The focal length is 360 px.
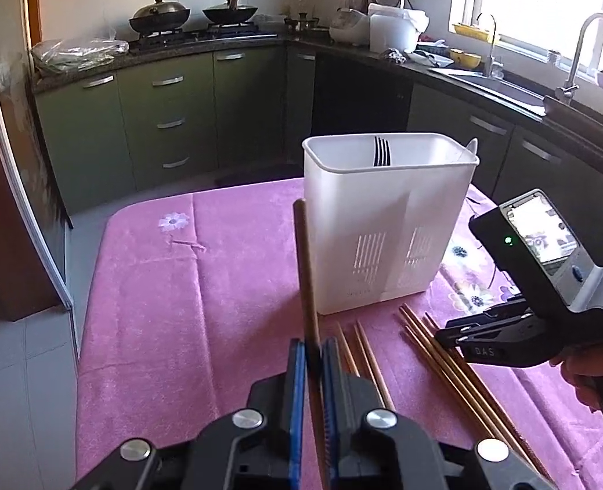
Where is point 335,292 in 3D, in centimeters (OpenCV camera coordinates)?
(3.1, 4.3, 32.2)

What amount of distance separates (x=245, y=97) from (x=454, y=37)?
3.616 ft

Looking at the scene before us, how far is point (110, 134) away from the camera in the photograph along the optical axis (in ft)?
4.837

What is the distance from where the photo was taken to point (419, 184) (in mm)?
264

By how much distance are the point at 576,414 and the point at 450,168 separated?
26.9cm

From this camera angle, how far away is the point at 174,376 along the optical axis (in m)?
0.280

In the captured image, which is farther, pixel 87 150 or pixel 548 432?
pixel 87 150

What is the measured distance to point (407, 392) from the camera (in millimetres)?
275

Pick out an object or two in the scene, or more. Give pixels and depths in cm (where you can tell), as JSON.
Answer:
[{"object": "single chopstick", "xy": [307, 289]}, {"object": "white holder", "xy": [385, 225], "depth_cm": 28.3}, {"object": "desk", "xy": [176, 301], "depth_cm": 34.8}]

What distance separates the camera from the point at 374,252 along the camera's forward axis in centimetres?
30.0

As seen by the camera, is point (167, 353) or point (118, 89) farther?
point (118, 89)

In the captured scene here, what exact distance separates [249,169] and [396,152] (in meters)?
1.798

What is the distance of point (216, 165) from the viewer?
6.246ft

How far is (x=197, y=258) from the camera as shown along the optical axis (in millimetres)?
402

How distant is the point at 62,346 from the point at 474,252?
4.371 feet

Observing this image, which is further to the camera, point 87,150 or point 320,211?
point 87,150

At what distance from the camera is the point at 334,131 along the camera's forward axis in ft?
5.203

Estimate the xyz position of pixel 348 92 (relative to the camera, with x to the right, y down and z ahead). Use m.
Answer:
(0.193, -0.645, 1.397)
